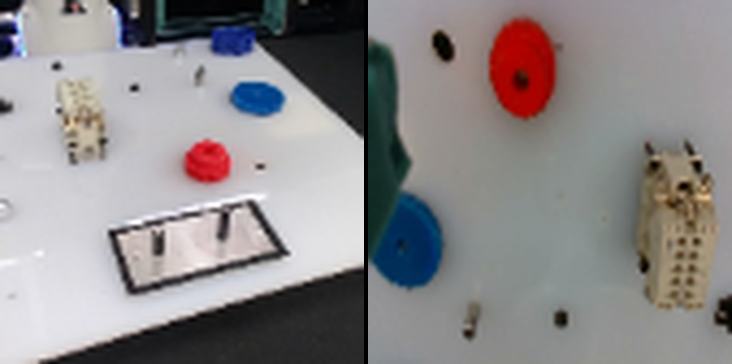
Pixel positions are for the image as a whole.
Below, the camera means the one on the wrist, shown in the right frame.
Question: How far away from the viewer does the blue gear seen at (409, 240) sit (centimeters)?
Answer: Estimated at 31.6 centimeters.

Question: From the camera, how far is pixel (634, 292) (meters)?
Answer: I'd say 0.325 meters.

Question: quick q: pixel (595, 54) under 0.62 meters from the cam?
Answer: Yes

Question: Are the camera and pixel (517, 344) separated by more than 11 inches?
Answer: Yes

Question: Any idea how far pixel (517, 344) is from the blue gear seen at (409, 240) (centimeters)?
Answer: Somewhere around 17.3 centimeters.

